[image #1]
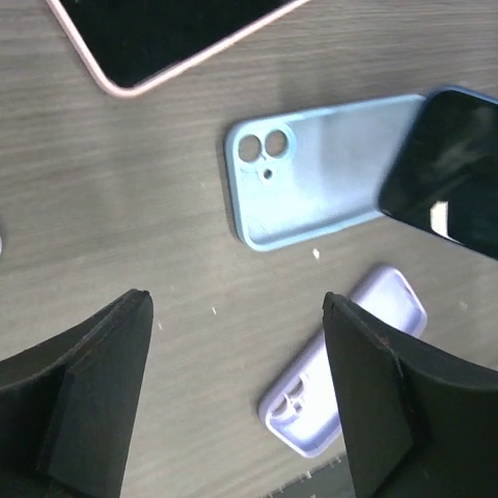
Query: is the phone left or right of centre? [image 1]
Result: Left
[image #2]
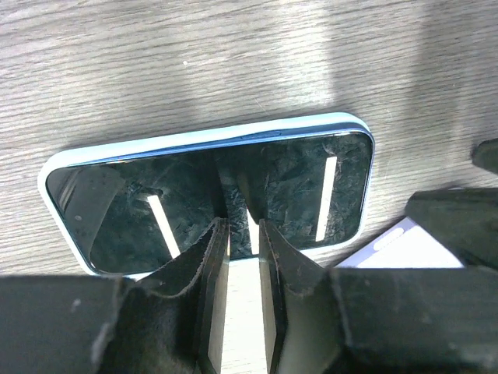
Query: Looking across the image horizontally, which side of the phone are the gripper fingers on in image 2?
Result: Right
